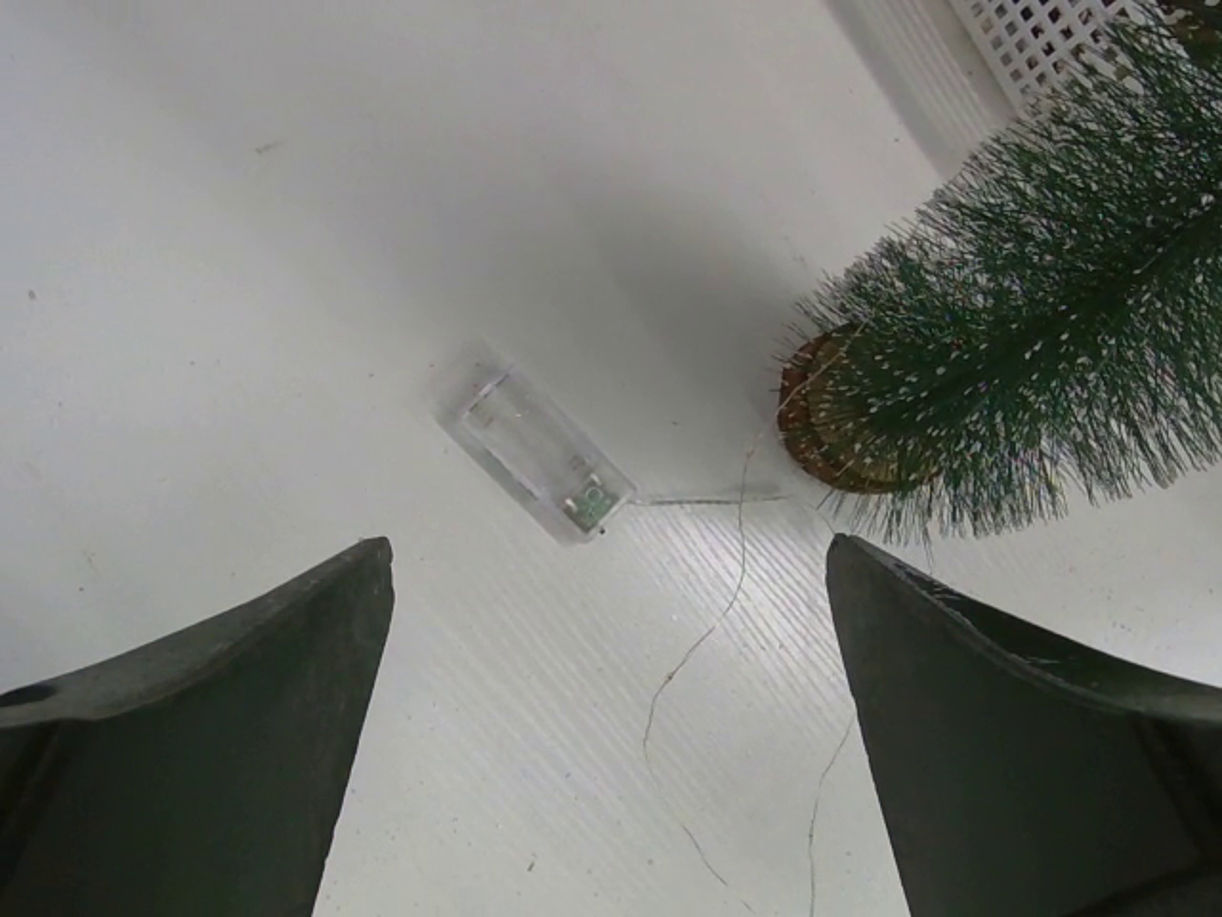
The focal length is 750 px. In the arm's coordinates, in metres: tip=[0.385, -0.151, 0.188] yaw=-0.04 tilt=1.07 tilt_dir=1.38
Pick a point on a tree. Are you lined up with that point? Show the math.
Tree: at (1028, 335)
Going straight down, the gripper lands at: (508, 564)
Gap right in the image ~ 0.132 m
Gap up in the image ~ 0.061 m
Image right, in the arm's axes = (cos(yaw), sin(yaw)) = (cos(-0.04), sin(-0.04)) = (0.999, -0.040)
Image up, in the arm's axes = (-sin(yaw), cos(yaw)) = (0.040, 0.999)
Move = gap right * image right + gap up * image up = 0.132 * (0.999, -0.040) + 0.061 * (0.040, 0.999) = (0.134, 0.056) m
New position = tip + move = (0.385, -0.151) + (0.134, 0.056) = (0.519, -0.095) m
Distance to move = sqrt(0.134**2 + 0.056**2) = 0.145 m
Lined up (within 0.02 m)? 0.145 >= 0.02, so no
